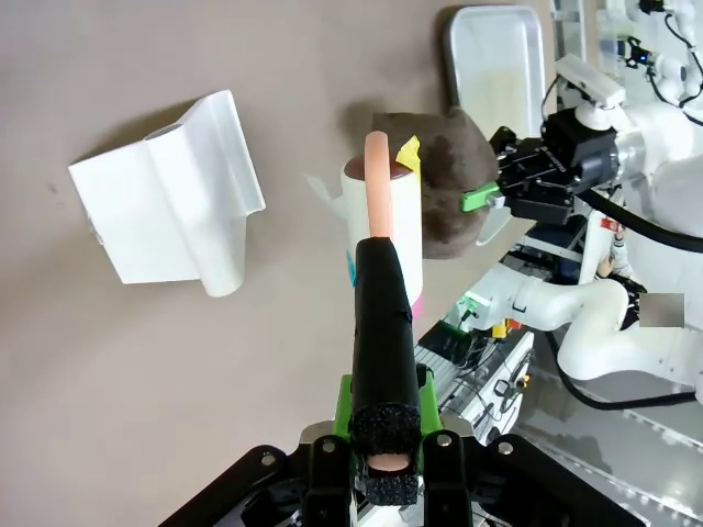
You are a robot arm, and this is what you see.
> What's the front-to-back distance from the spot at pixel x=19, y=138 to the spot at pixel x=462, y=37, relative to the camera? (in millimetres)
271 millimeters.
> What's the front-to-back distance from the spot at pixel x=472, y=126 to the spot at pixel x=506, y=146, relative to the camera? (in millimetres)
50 millimeters.
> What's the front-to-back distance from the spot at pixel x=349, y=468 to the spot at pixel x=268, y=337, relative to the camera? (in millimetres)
315 millimeters.
